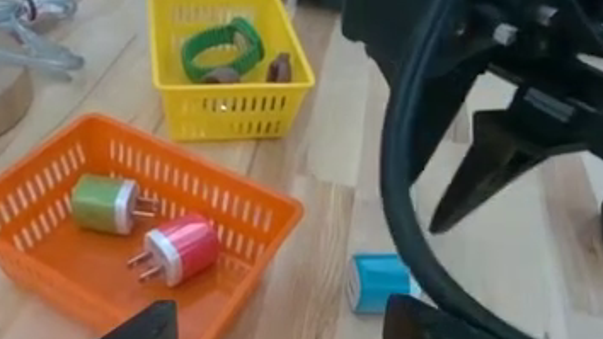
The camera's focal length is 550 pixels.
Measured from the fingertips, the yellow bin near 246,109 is 12 inches away.
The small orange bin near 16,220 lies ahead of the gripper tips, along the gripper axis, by 8 inches.
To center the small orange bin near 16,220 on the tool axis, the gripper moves 5 inches to the left and 2 inches down.
